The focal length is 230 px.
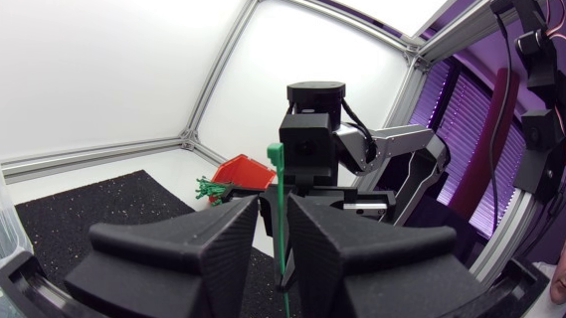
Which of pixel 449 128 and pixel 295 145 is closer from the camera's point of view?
pixel 295 145

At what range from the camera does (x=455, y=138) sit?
2.109 meters

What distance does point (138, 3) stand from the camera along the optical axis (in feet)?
1.193

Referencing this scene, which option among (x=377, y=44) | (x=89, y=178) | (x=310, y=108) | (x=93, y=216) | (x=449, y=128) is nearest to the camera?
(x=310, y=108)

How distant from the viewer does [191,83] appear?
78.4 cm

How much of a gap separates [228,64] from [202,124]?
283 mm

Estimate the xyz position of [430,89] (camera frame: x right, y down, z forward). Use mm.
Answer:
(1725, -757, 2128)

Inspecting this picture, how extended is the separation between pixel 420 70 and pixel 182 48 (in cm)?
85.9

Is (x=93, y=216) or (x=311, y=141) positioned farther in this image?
(x=93, y=216)

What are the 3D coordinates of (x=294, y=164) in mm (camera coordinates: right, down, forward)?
(11, 5, 207)

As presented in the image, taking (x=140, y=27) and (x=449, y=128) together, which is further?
(x=449, y=128)

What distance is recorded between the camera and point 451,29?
1.330 feet

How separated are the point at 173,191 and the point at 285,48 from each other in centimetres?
66.1

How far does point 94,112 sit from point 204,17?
473 mm

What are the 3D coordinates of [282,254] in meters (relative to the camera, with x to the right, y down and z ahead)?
(0.000, 0.063, 0.138)

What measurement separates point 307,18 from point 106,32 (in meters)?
0.727

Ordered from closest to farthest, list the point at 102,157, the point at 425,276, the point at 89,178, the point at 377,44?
the point at 425,276 < the point at 89,178 < the point at 102,157 < the point at 377,44

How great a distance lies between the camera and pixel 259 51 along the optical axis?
0.829 metres

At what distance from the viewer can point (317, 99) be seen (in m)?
0.231

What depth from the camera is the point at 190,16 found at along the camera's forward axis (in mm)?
561

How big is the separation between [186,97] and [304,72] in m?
0.472

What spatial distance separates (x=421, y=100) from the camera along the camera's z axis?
2184 mm

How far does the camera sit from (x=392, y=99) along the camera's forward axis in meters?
0.772
